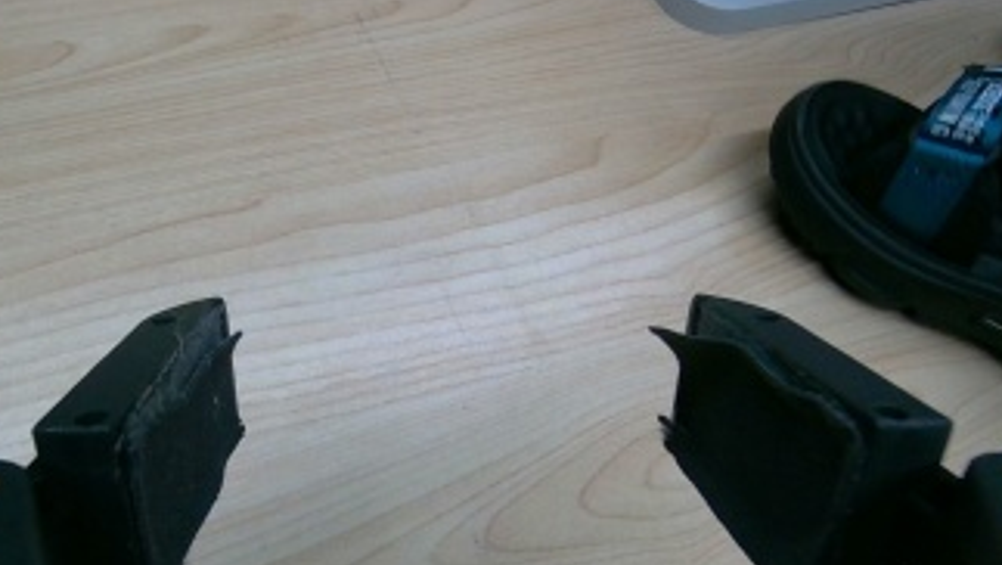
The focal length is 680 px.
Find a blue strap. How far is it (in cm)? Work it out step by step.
Location: (972, 128)
Endpoints: (928, 116), (986, 167)
Size in the image = √((986 - 928)² + (167 - 116)²) = 77 px
True size ≈ 2.2 cm
Distance = focal length × true size / size in the image = 680 × 2.2 / 77 = 19.4 cm
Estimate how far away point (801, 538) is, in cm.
8.0
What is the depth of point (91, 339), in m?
0.195
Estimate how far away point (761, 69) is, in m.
0.297
